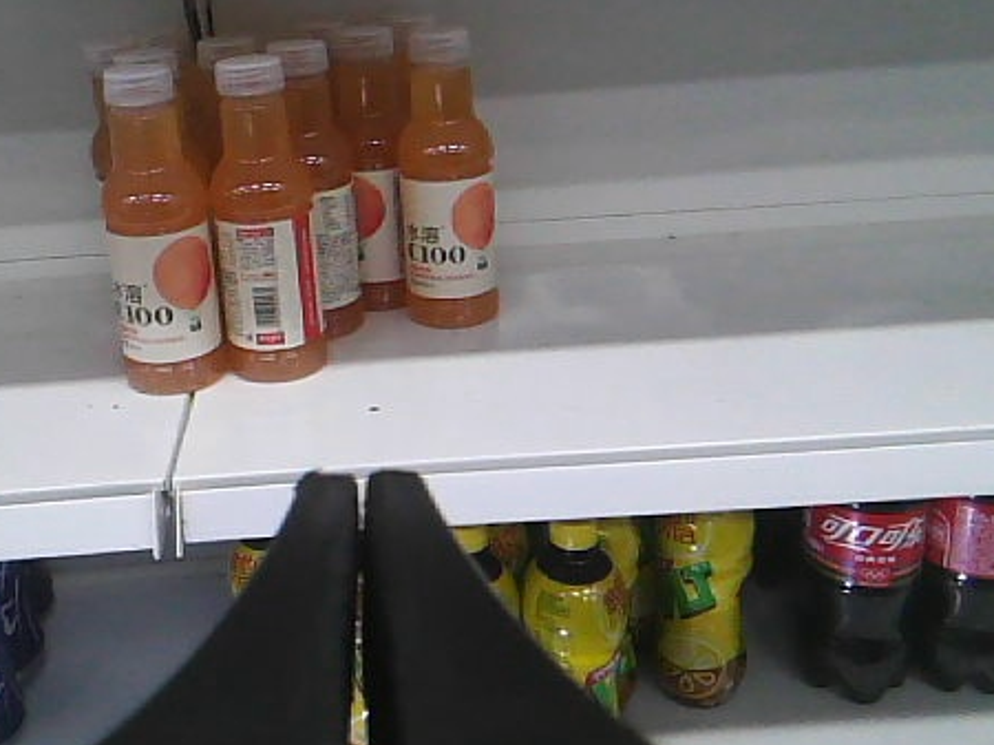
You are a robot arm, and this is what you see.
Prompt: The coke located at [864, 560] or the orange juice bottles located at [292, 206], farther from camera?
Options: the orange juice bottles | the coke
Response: the coke

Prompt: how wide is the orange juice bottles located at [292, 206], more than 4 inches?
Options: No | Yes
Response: No

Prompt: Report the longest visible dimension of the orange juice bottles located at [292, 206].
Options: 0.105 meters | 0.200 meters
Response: 0.200 meters

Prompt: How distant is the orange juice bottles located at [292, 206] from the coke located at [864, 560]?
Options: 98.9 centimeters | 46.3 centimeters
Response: 46.3 centimeters

